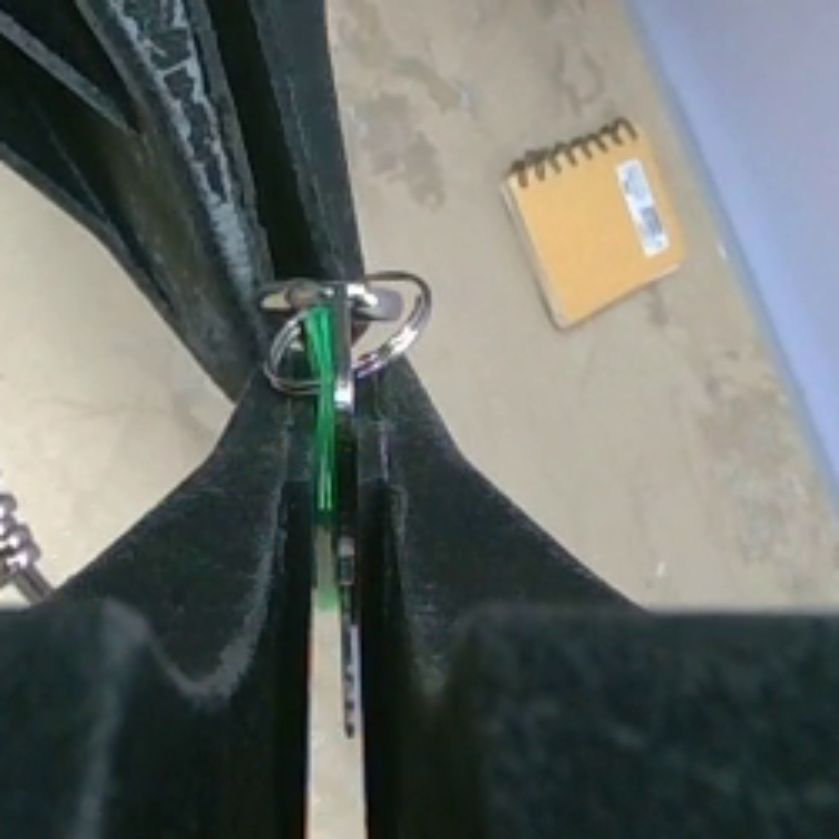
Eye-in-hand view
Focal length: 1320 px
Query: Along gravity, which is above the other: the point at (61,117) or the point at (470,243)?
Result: the point at (61,117)
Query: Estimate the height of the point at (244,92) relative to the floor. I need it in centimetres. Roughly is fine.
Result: approximately 36 centimeters
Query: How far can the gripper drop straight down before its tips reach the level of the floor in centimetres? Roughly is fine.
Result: approximately 35 centimeters
